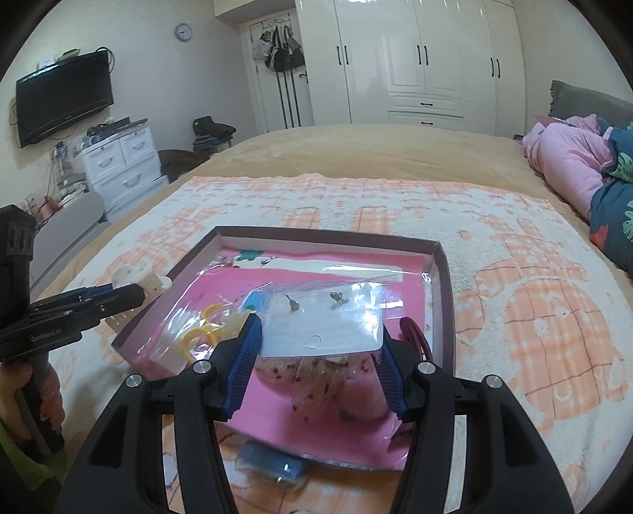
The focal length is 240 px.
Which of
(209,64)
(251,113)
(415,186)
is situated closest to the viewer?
(415,186)

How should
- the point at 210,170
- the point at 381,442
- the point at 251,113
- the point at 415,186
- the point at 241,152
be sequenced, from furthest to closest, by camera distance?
the point at 251,113 > the point at 241,152 > the point at 210,170 > the point at 415,186 > the point at 381,442

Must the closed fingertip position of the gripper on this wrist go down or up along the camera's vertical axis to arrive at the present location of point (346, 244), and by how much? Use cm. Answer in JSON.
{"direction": "up", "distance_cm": 5.5}

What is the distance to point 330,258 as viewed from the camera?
29.5 cm

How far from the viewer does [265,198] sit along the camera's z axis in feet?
1.569

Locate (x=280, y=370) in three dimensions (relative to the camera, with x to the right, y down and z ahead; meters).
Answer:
(-0.026, 0.085, 0.172)

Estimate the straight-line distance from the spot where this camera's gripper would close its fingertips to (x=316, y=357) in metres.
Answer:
0.030

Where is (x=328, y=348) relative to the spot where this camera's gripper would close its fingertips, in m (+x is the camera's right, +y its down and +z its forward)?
(0.005, 0.001, -0.030)

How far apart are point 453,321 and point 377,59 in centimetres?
258.9

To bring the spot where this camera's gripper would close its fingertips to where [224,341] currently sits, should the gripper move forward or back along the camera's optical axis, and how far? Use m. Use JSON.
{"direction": "back", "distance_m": 0.037}

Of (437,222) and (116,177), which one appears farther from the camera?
(116,177)

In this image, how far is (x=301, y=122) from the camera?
9.307 feet

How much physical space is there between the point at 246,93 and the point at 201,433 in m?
3.546

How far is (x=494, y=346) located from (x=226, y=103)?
10.254 feet

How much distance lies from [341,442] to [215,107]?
2940mm

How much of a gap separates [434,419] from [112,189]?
5.359 ft

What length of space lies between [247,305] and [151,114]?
2.168m

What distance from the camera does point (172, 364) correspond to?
191mm

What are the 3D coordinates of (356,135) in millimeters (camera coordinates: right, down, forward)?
(198, -583, 1018)

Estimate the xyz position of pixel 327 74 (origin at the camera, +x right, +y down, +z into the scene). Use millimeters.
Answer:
(139, -1891, 1942)

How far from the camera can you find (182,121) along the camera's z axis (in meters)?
1.780

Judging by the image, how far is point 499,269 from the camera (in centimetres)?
23.8

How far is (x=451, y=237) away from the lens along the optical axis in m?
0.299

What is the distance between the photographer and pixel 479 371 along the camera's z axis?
6.10 inches

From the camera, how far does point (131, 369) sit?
192mm

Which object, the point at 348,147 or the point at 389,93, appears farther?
the point at 389,93

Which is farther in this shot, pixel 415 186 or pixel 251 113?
pixel 251 113
